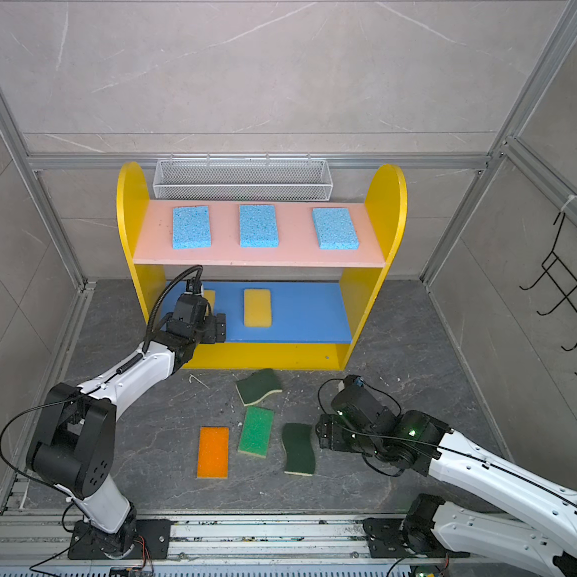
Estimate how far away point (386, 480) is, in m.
0.828
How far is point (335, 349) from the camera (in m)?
1.045
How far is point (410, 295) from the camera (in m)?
1.204
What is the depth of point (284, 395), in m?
0.963
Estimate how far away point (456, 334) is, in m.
1.134
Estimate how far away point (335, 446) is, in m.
0.691
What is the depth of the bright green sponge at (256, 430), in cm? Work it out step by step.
True span ~ 11.6 cm
Opposite edges: (250, 454), (261, 407)
Span in the image = sqrt((261 - 250)**2 + (454 - 407)**2) = 48 px
Focal length ~ 360 px
Distance = focal length * true span / span in the image = 360 * 11.6 / 48 = 87.0 cm
